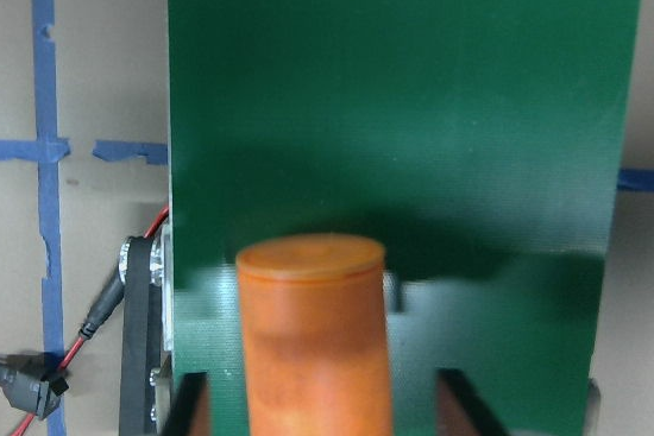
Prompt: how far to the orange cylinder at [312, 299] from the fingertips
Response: 0.032 metres.

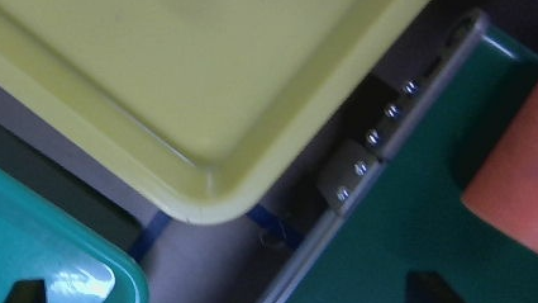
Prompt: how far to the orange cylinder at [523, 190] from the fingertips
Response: 0.161 metres.

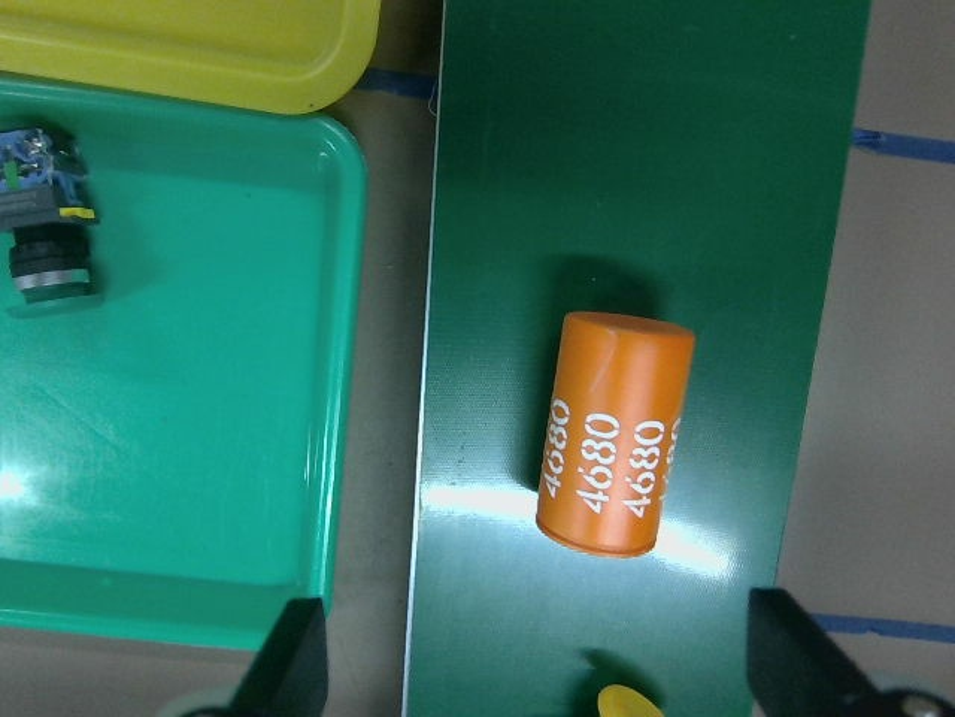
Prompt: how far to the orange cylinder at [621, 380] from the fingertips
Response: 0.087 metres.

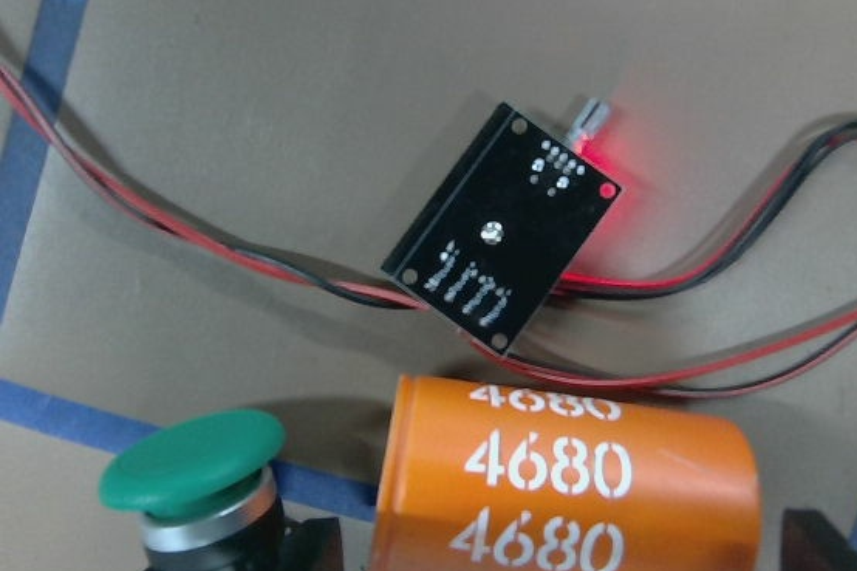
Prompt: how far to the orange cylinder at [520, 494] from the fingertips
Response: 0.023 metres.

